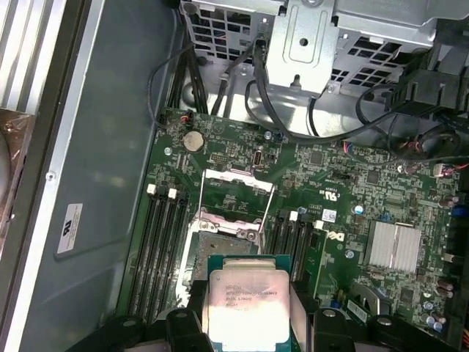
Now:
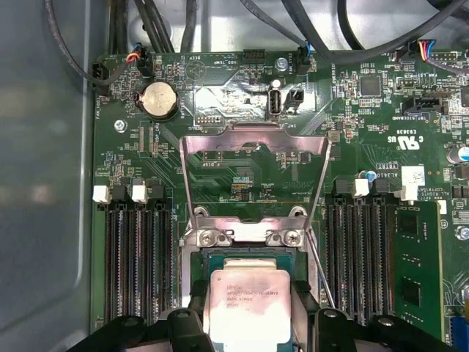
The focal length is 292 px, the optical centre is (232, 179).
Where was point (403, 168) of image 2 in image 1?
[324, 210]
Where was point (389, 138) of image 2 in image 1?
[320, 191]
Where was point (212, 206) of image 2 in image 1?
[210, 208]
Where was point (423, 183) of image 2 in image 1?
[333, 221]
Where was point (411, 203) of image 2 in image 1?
[317, 230]
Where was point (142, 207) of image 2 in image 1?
[171, 201]
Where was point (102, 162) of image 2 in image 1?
[152, 169]
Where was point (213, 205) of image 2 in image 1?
[211, 208]
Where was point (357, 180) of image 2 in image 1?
[292, 211]
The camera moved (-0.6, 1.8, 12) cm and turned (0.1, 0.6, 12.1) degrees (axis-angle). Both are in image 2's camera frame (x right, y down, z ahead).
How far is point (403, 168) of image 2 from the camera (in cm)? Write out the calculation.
Match in image 1: (324, 210)
Lens distortion: small
With the camera's turn undone = (324, 210) rotated by (-0.1, -0.6, -12.1) degrees = (325, 191)
Disparity in x = 325 - 403 = -78 px
Pixels from centre = 325 - 232 = 93 px
Depth = (focal length × move right - pixels from centre × move ahead) / disparity = (292 × (-0.6) - 93 × 12) / (-78) = (-175.2 - 1116) / (-78) = -1291.2 / (-78) = 16.6 cm
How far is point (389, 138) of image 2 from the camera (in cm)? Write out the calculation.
Match in image 1: (320, 191)
Lens distortion: small
With the camera's turn undone = (320, 191) rotated by (-0.1, -0.6, -12.1) degrees = (317, 173)
Disparity in x = 317 - 389 = -72 px
Pixels from centre = 317 - 232 = 85 px
Depth = (focal length × move right - pixels from centre × move ahead) / disparity = (292 × (-0.6) - 85 × 12) / (-72) = (-175.2 - 1020) / (-72) = -1195.2 / (-72) = 16.6 cm
